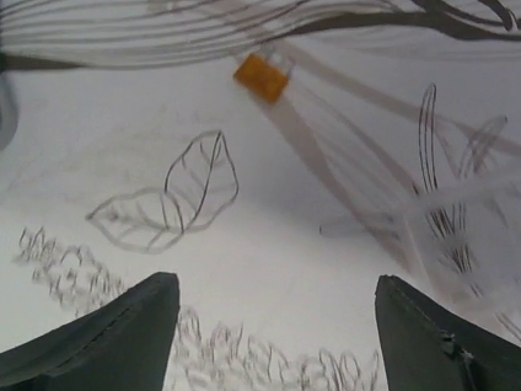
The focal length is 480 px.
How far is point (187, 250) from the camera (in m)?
0.20
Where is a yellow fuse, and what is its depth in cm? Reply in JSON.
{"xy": [264, 71], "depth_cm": 19.0}
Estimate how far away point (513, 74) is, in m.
0.19
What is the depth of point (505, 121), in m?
0.19
